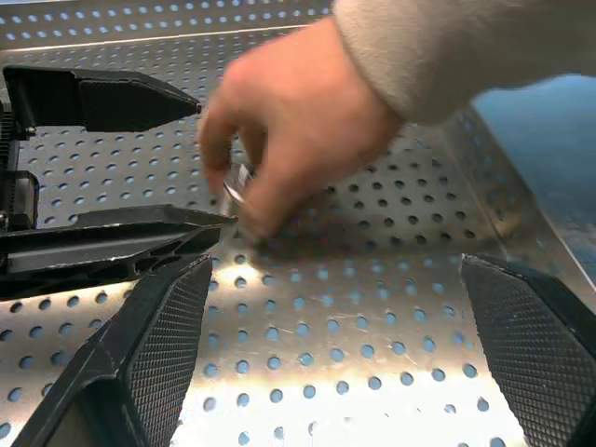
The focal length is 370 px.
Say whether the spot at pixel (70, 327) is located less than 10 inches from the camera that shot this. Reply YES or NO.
YES.
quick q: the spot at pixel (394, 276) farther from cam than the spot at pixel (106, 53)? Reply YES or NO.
NO.
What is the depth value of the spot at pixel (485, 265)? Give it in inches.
3.6
